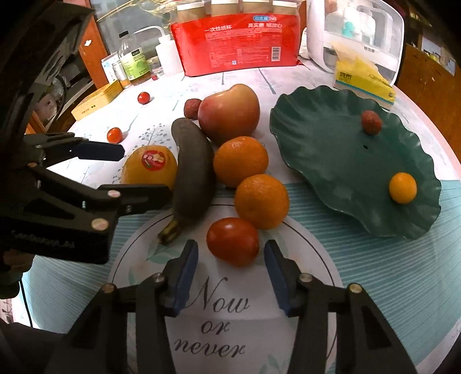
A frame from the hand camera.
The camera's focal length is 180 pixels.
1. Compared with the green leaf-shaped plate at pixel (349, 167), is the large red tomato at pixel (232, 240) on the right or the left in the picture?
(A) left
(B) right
A
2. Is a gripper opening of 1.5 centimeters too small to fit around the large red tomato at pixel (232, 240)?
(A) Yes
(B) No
A
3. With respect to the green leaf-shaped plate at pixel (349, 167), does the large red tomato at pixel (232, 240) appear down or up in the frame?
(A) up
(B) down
B
